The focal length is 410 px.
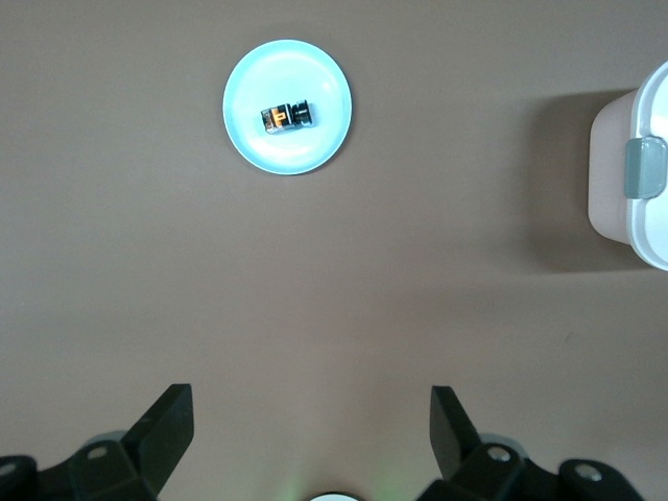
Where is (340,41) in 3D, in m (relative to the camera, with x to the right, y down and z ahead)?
(0.005, -0.305, 0.574)

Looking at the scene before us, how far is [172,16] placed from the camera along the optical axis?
0.581 meters

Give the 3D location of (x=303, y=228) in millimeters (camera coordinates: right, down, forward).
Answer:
(-52, -41, 619)

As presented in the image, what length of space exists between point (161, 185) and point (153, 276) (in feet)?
0.474

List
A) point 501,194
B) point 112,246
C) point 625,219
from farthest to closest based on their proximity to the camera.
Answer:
point 112,246 > point 501,194 > point 625,219

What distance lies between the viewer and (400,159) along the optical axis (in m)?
0.596

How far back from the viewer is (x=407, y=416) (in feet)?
2.162

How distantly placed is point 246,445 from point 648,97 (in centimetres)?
73.5

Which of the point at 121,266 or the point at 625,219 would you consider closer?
the point at 625,219

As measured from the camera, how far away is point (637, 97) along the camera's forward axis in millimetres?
436

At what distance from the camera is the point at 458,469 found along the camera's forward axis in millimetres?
109

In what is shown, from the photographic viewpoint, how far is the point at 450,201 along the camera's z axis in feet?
1.974

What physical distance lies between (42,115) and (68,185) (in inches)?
4.30

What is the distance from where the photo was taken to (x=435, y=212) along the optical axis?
1.984ft

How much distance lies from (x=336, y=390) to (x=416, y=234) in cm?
28.4

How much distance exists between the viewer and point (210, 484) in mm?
698

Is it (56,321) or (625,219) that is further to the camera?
(56,321)
